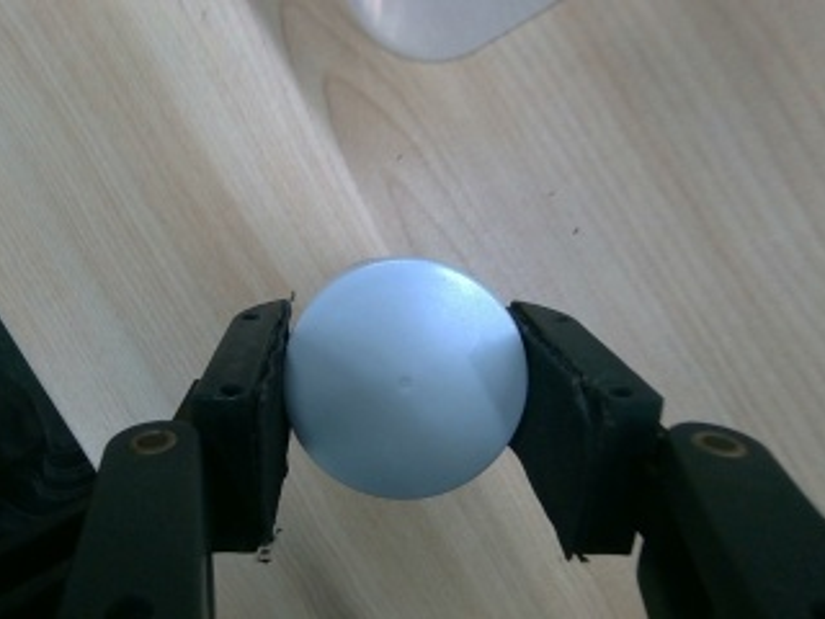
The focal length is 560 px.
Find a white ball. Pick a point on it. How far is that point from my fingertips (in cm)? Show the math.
Where the fingertips would meet: at (394, 341), depth ≈ 11.2 cm
White ball: at (406, 354), depth ≈ 8.7 cm
Ahead = object depth - fingertip depth = 8.7 - 11.2 = -2.5 cm
Right of the fingertips ≈ 0.0 cm
Down from the fingertips ≈ 0.1 cm
Distance = √(ahead² + right² + down²) = √((-2.5)² + 0.0² + 0.1²) = 2.5 cm
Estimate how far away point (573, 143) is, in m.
0.18
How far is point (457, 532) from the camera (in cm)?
18.3
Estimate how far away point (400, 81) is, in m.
0.18
